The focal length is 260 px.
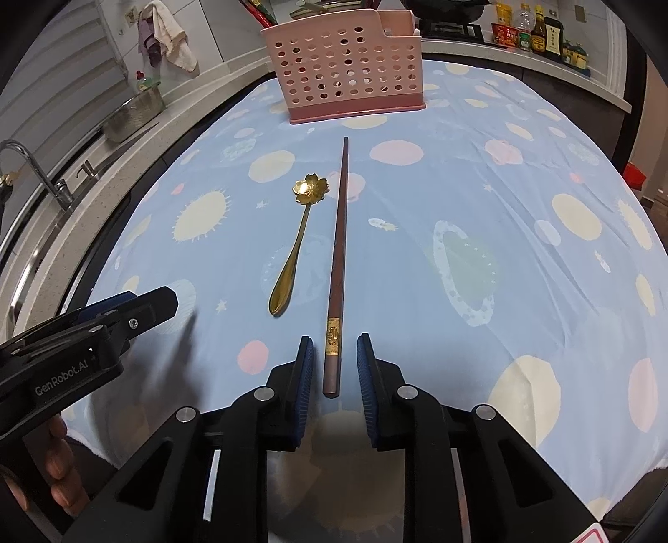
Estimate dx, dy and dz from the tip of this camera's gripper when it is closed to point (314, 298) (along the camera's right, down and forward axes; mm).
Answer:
(-13, -26, 17)

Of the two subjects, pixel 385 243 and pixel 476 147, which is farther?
pixel 476 147

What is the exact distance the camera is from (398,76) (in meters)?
0.239

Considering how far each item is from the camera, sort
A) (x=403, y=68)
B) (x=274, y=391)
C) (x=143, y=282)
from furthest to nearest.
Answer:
(x=403, y=68) > (x=143, y=282) > (x=274, y=391)

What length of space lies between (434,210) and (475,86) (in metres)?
0.360

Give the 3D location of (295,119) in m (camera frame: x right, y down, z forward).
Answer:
(-0.054, -0.216, 0.296)

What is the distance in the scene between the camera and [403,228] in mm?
162

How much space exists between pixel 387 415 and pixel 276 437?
0.033 metres

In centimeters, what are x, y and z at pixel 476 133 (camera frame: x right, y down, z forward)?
(15.2, -15.9, 21.5)

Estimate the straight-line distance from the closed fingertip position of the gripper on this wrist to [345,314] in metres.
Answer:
0.020

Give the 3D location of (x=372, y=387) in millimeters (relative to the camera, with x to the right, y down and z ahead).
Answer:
(13, 36, 82)

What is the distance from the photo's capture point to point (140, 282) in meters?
0.190

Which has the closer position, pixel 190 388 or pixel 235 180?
pixel 190 388

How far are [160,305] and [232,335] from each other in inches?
1.83

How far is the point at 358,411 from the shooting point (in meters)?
0.108

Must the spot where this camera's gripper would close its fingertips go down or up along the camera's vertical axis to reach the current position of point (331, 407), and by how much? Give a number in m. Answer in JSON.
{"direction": "down", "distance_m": 0.023}

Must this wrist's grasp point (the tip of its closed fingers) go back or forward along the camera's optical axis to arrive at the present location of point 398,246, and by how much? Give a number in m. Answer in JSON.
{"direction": "forward", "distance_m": 0.025}

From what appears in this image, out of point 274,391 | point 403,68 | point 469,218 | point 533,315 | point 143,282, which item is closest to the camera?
point 274,391

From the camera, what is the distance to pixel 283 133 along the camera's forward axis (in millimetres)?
280

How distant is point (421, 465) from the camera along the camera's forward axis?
48mm

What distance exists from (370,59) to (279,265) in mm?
265

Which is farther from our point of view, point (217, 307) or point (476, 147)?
point (476, 147)

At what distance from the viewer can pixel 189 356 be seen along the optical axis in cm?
14.0

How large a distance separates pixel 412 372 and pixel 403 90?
31.7cm

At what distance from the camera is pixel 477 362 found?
0.107m

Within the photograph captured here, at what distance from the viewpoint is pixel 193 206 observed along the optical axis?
23.1cm

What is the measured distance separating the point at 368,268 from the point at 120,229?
0.369m
